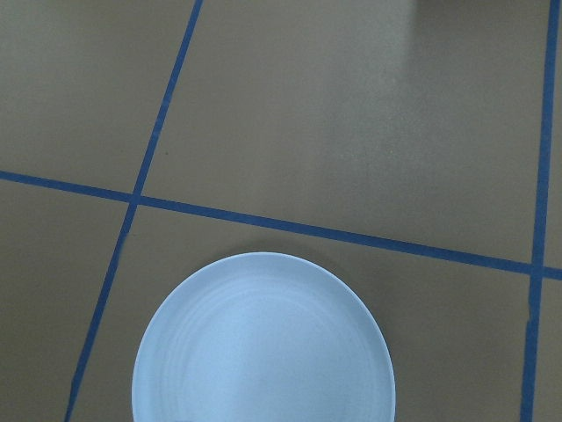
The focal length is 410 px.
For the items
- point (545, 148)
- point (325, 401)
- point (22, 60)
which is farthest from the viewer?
point (22, 60)

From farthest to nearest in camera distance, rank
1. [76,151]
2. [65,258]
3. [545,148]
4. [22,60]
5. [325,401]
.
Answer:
[22,60] → [76,151] → [65,258] → [545,148] → [325,401]

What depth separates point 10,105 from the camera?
1.650 feet

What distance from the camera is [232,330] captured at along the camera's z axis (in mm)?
389

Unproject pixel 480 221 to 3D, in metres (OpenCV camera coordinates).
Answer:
(0.189, 0.011, 0.386)

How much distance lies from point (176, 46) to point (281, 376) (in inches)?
15.37

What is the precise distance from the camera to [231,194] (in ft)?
1.41

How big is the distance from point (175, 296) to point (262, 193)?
0.441 feet

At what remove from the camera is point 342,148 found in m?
0.42

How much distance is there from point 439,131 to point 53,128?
440 millimetres

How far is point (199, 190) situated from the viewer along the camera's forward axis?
437 millimetres

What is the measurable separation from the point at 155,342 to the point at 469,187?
0.34 meters

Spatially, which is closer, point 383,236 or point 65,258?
point 383,236

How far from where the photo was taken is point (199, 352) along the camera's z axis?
1.269 feet

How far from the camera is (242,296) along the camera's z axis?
393 millimetres

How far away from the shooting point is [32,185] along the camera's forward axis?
46.7 cm

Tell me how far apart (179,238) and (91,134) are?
171mm

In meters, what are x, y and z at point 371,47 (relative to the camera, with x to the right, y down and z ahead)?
(0.099, -0.180, 0.450)

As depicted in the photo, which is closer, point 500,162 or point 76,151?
point 500,162

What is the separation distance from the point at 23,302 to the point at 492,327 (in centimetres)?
46.8

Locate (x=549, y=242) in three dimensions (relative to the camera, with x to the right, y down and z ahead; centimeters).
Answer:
(24.6, 3.0, 37.3)

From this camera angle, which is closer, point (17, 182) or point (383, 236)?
point (383, 236)

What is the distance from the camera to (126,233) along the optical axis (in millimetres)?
436
